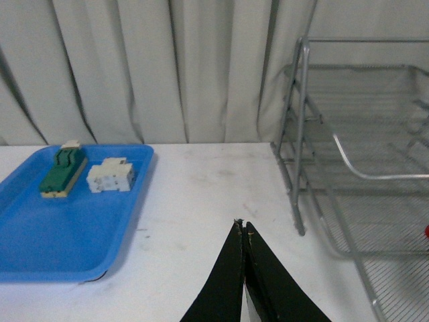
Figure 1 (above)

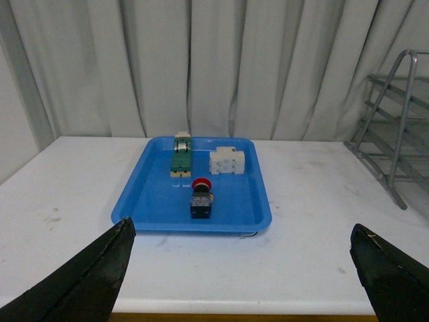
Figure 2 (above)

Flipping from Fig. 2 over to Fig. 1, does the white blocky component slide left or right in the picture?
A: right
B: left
B
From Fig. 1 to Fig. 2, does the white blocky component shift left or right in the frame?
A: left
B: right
B
